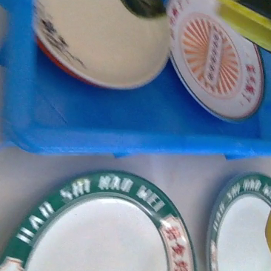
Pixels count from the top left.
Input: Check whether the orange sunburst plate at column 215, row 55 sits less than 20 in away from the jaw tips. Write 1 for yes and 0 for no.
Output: 1
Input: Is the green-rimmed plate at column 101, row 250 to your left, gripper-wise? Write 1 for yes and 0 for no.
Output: 1
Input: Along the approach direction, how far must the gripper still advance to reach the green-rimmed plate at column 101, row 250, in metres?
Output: The green-rimmed plate at column 101, row 250: 0.094 m.
